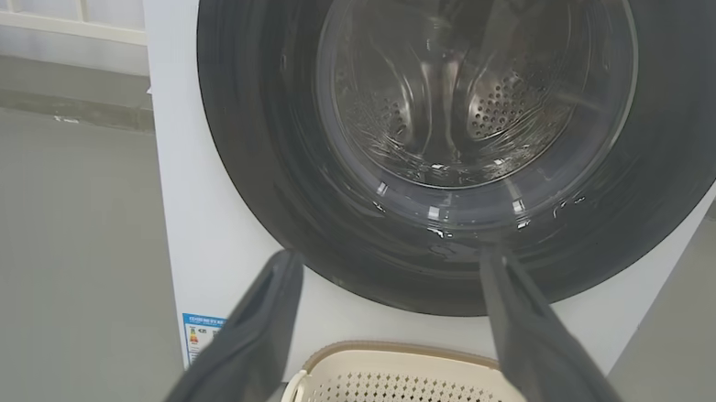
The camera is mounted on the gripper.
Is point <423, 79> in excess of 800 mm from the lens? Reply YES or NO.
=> NO.
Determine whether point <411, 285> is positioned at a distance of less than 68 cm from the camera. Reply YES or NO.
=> YES.
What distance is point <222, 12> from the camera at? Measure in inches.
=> 14.2 in.
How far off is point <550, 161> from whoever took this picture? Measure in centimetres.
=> 47.4 cm.
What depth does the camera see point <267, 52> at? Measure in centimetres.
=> 38.9 cm.
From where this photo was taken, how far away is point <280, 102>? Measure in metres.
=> 0.417 m.
